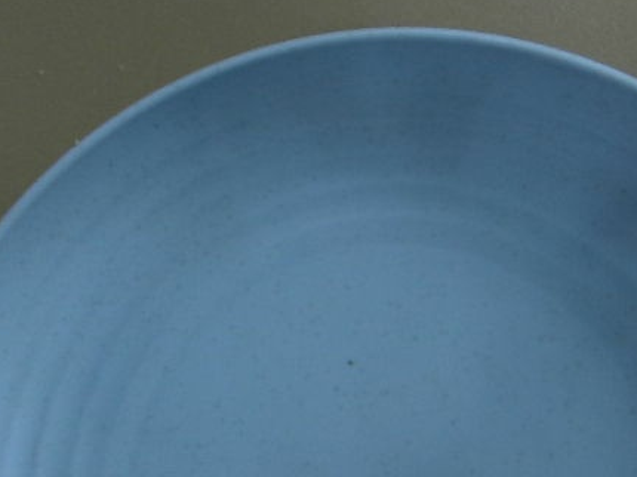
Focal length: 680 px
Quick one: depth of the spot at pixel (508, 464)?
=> 16.4 cm.
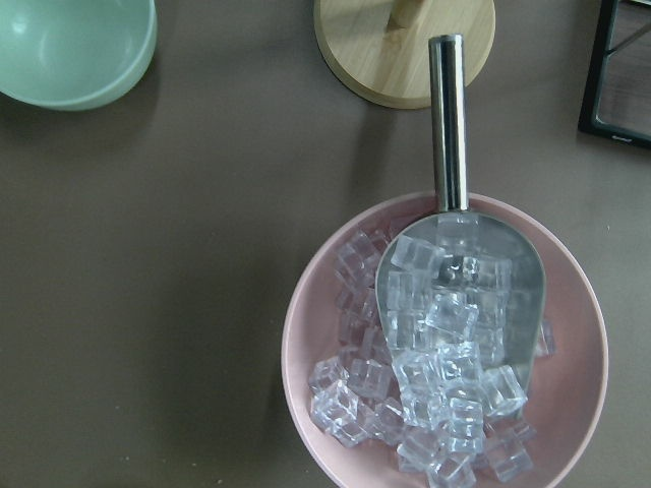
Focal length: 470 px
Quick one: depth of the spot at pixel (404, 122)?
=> 39.1 cm.
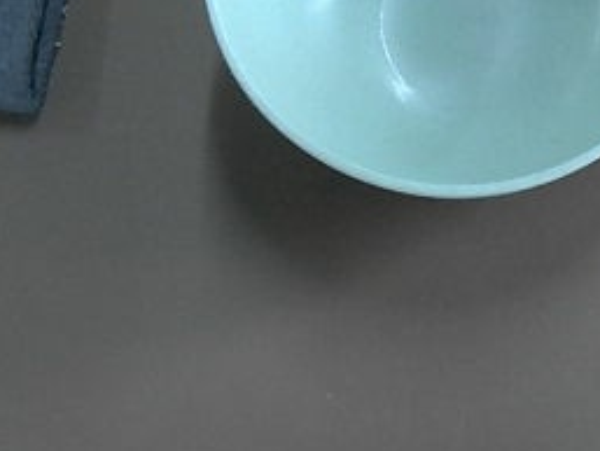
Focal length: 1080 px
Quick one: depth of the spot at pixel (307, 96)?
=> 30.0 cm.
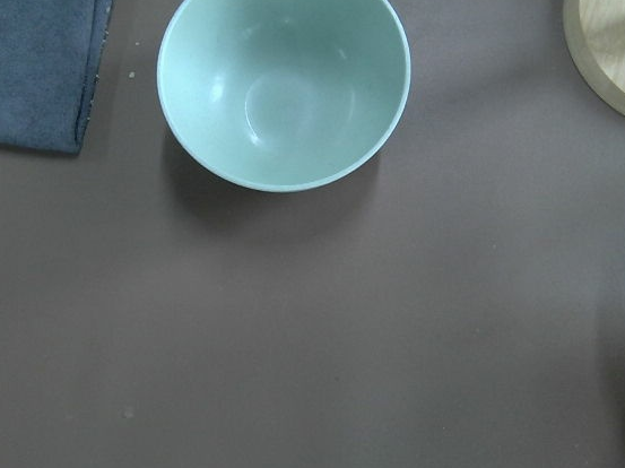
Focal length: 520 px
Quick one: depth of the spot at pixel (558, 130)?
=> 32.7 cm.
